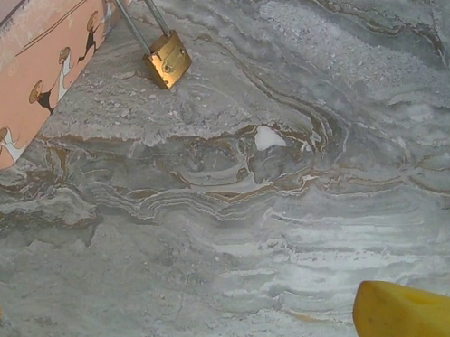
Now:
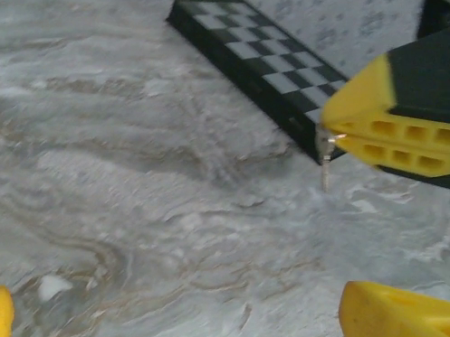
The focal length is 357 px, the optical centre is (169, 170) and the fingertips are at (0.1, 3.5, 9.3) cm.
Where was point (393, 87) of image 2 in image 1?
out of view
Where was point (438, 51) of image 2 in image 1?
out of view
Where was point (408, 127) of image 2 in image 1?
out of view
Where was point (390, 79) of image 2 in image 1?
out of view
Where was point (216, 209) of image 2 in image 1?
out of view
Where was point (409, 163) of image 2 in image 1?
out of view
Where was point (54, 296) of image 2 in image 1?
[269, 149]
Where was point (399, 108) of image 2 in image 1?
out of view
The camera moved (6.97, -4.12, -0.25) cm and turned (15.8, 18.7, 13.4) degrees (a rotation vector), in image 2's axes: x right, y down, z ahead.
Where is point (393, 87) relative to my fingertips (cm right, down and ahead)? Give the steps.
Same point in image 1: out of view, so can't triangulate
Depth by eye: about 15.6 cm
Right of the camera: about 10.0 cm
Down from the camera: about -3.7 cm
From the fingertips = (right, down, depth) - fingertips = (10.0, -3.7, 15.6) - (0.1, 3.5, 9.3) = (9.9, -7.2, 6.3) cm
Between the fingers? no
